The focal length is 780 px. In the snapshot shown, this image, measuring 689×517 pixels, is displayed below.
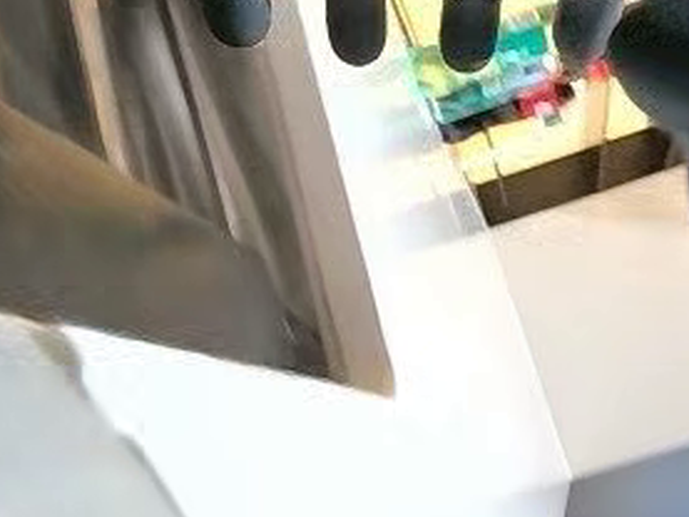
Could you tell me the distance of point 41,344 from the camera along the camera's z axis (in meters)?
0.087

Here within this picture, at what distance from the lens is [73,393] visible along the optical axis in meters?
0.091

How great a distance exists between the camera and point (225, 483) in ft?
0.394

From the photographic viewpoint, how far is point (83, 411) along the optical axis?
0.091m

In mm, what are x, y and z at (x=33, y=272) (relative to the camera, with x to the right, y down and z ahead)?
(-44, 2, 116)

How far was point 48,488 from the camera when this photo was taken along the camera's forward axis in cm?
8.4

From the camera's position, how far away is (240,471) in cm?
12.5

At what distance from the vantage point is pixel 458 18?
0.593 feet

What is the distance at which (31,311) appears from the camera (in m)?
0.105

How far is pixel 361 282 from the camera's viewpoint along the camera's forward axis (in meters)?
0.246
